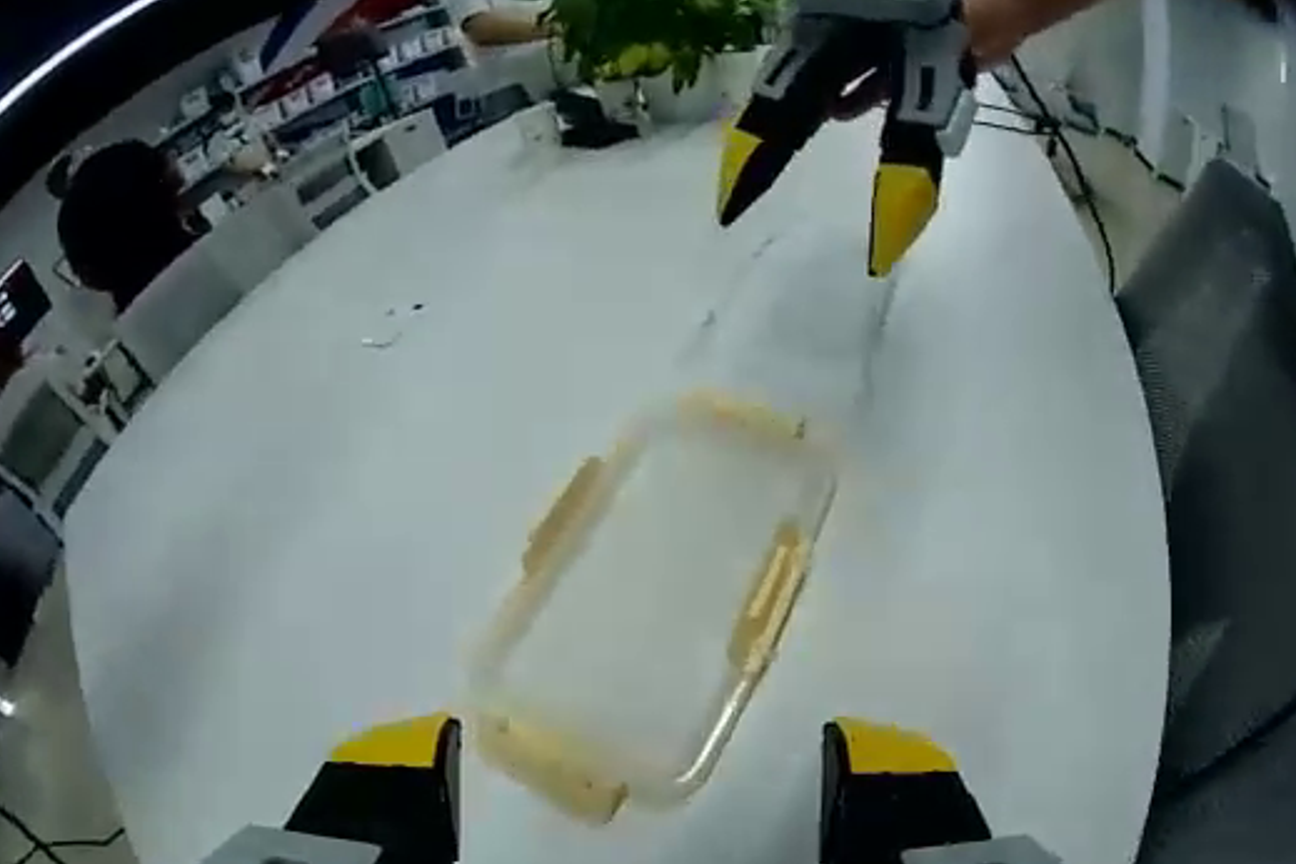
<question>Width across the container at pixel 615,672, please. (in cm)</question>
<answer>About 10.8 cm</answer>
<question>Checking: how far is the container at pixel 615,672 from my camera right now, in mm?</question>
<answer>About 203 mm</answer>
